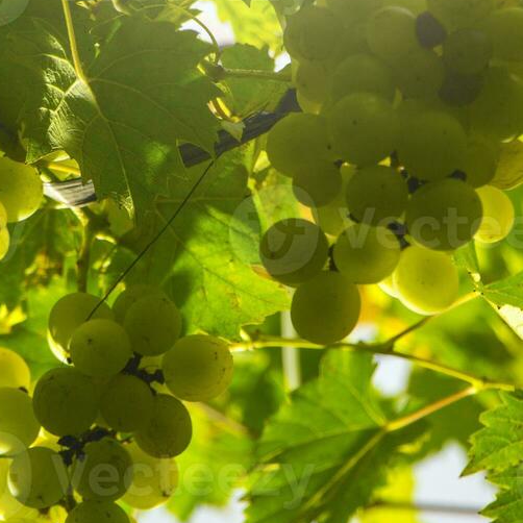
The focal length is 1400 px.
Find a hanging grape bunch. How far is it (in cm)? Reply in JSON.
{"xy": [80, 488], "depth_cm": 41.1}
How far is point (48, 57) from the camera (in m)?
0.423
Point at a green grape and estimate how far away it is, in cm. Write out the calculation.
Pixel: (444, 215)
Edge pixels: (408, 232), (478, 198)
Size in the image = √((478 − 408)² + (232 − 198)²) = 78 px
Actual size ≈ 1.9 cm
Distance = focal length × actual size ÷ size in the image = 1400 × 1.9 ÷ 78 = 34.1 cm
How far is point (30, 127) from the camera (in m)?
0.421
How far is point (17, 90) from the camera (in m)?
0.422
